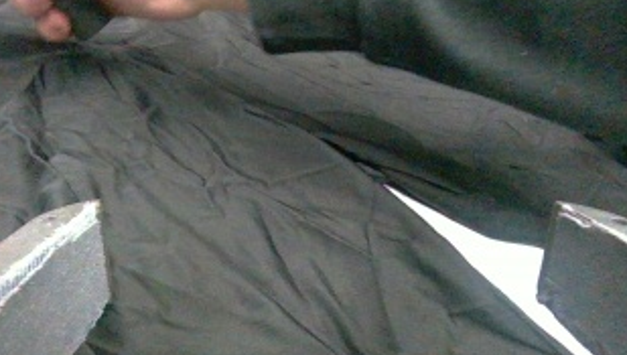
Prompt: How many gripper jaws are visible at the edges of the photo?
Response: Two

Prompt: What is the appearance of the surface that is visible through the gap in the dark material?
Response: It is a plain, bright white surface.

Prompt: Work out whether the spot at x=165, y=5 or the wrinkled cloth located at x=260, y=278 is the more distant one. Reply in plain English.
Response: My answer is the spot at x=165, y=5.

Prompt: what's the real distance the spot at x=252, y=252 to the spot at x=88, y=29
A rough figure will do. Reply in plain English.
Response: I get 0.17m.

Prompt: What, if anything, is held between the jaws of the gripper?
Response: Nothing appears to be held

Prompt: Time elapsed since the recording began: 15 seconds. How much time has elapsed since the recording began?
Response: 15 seconds

